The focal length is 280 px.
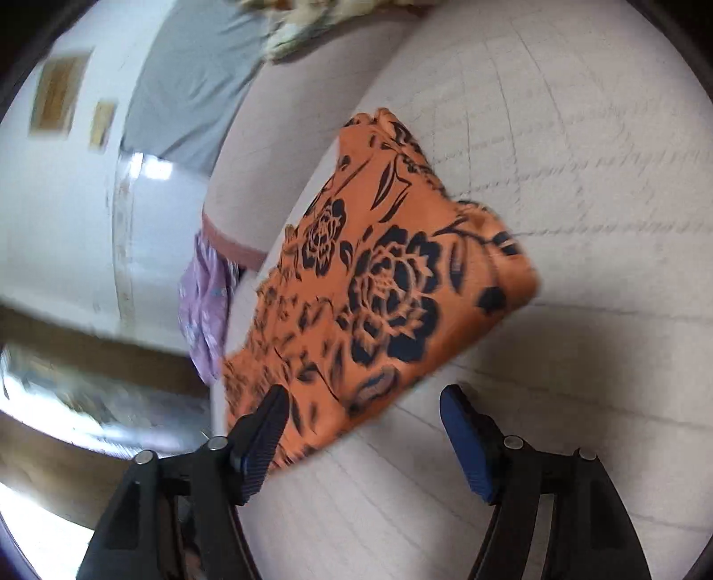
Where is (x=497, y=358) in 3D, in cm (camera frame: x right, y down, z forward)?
(6.3, 2.1, 11.5)

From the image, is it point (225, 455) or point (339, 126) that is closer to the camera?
point (225, 455)

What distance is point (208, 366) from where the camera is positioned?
800mm

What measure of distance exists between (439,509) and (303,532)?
0.653ft

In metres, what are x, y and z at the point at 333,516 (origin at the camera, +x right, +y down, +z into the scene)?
(-0.023, 0.174, 0.185)

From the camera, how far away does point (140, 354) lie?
1.043m

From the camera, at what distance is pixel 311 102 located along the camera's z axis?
1.271ft

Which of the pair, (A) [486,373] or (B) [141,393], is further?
(B) [141,393]

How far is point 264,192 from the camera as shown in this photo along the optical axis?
20.53 inches

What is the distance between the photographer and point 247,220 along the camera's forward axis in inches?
22.44

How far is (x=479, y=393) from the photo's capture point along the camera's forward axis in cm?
11.8

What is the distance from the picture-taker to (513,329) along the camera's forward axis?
0.111m

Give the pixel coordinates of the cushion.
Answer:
(579,178)

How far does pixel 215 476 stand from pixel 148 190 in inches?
40.64

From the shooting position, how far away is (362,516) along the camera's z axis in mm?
158

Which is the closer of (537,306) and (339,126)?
(537,306)

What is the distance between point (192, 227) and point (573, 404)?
3.566 ft

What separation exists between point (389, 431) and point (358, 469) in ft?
0.152
